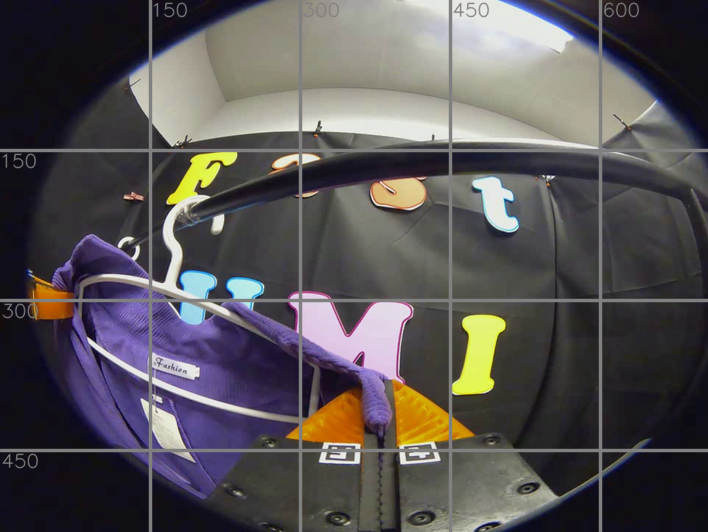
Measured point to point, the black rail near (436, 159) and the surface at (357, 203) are 70cm apart.
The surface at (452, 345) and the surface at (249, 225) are 76cm apart.
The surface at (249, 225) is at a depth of 73cm.
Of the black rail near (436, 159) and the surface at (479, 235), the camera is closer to the black rail near (436, 159).
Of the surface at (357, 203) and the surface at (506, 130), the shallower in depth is the surface at (357, 203).
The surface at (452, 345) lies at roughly 59cm from the camera.
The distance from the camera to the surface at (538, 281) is 65cm.
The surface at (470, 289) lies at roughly 65cm from the camera.
